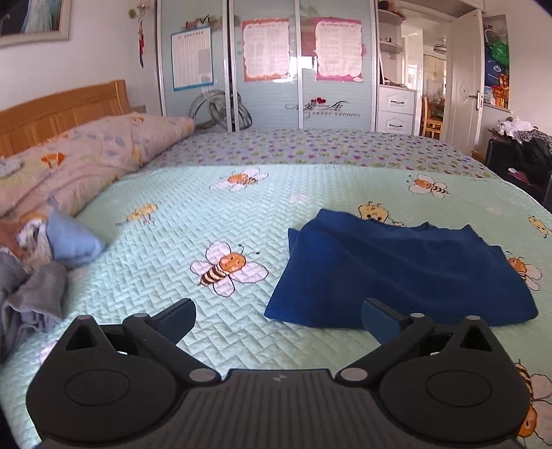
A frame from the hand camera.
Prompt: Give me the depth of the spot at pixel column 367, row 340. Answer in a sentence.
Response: The spot at pixel column 367, row 340 lies at roughly 28.6 centimeters from the camera.

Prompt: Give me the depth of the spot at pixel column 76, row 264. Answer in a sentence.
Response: The spot at pixel column 76, row 264 lies at roughly 42.6 centimeters from the camera.

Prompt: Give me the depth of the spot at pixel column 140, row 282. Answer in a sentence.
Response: The spot at pixel column 140, row 282 lies at roughly 39.3 centimeters from the camera.

